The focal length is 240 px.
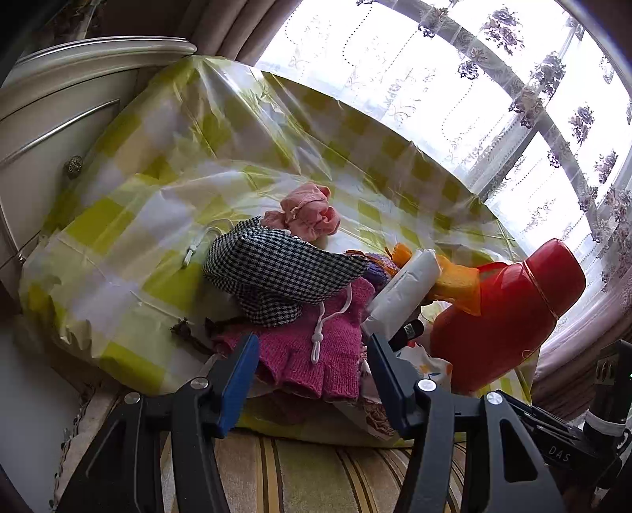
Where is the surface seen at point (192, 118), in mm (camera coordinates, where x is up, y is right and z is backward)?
(204, -158, -246)

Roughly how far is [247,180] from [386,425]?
1.124 feet

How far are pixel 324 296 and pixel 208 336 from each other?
9.7cm

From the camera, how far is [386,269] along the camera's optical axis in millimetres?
270

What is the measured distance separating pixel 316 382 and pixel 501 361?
233 millimetres

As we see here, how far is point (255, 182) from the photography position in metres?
0.345

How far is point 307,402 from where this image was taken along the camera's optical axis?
165 millimetres

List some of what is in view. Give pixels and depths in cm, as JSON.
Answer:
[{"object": "checked cloth", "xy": [276, 272], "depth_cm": 16.2}, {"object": "pink knit", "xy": [300, 365], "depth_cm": 16.0}]

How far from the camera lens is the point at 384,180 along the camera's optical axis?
0.547 m

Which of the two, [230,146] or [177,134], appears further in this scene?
[230,146]

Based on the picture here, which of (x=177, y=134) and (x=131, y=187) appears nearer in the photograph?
(x=131, y=187)

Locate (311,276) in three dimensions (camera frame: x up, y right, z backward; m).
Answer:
(-0.003, 0.000, -0.175)

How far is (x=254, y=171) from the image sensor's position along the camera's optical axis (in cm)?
35.5

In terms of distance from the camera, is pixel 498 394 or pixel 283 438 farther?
pixel 283 438

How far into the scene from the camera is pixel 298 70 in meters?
0.460

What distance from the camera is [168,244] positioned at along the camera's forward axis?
21.6 centimetres

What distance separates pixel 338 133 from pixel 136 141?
0.441 metres

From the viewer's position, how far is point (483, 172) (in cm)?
56.0
